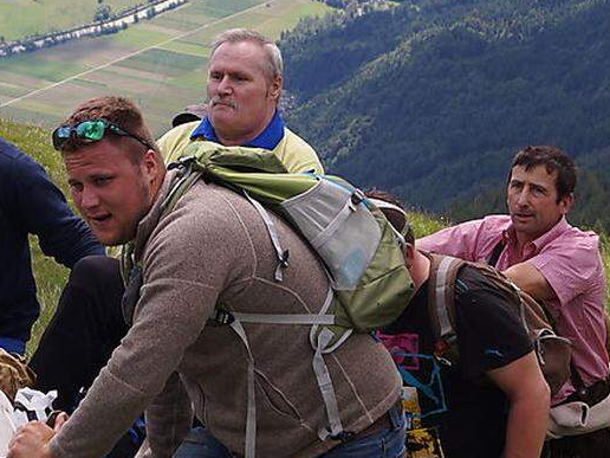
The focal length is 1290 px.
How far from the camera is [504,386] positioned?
550 cm

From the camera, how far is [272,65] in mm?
7569

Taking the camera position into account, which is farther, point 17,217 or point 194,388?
point 17,217

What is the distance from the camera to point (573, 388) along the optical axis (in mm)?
7263

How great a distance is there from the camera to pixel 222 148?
4.69 metres

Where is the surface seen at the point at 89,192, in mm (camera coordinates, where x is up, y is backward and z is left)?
(130, -4607, 775)

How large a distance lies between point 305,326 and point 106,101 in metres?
1.09

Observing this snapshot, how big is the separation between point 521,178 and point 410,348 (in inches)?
96.4

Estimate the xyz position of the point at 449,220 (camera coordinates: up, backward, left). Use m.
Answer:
(0.19, -29.07, -3.16)

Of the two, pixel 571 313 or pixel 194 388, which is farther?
pixel 571 313

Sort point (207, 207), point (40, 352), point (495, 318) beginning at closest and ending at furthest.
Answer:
point (207, 207), point (495, 318), point (40, 352)

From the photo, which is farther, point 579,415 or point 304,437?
point 579,415

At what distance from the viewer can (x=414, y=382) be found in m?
5.61

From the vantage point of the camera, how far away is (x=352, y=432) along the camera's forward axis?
4.84 m

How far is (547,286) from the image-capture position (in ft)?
24.2

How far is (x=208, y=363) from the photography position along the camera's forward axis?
4.67m

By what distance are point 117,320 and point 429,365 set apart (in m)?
1.62

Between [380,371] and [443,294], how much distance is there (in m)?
0.65

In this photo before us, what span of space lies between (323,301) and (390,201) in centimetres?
127

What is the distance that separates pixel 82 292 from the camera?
6304 mm

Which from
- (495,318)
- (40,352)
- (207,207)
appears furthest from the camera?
(40,352)

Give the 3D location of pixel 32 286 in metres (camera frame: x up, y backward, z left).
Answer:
(-0.33, -7.12, 1.52)

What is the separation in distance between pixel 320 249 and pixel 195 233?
529mm
